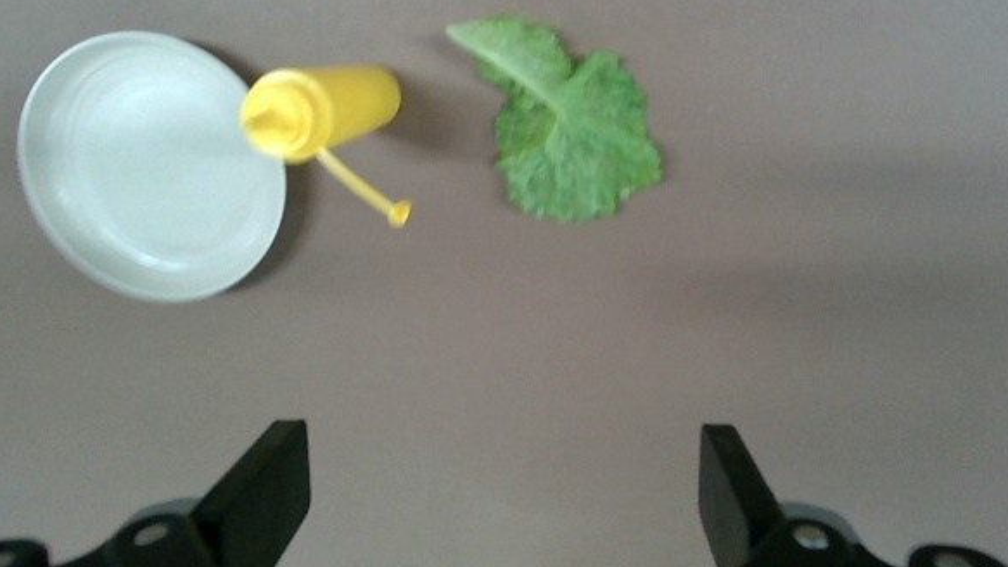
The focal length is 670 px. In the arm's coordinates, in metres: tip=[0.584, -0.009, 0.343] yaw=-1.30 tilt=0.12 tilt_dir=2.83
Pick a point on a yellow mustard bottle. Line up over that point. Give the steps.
Yellow mustard bottle: at (327, 109)
Going straight down, the gripper lands at: (564, 182)
Offset right in the picture ≈ -0.118 m
Offset up in the picture ≈ 0.064 m
Picture right, in the arm's axes = (cos(yaw), sin(yaw)) = (cos(-1.30), sin(-1.30)) = (0.267, -0.964)
Picture up, in the arm's axes = (-sin(yaw), cos(yaw)) = (0.964, 0.267)
Move = offset right * picture right + offset up * picture up = -0.118 * (0.267, -0.964) + 0.064 * (0.964, 0.267) = (0.030, 0.131) m
New position = tip + move = (0.584, -0.009) + (0.030, 0.131) = (0.614, 0.122) m
Length of the move = sqrt(0.030^2 + 0.131^2) = 0.134 m
Lined up to begin with (within 0.02 m)? 0.134 >= 0.02, so no
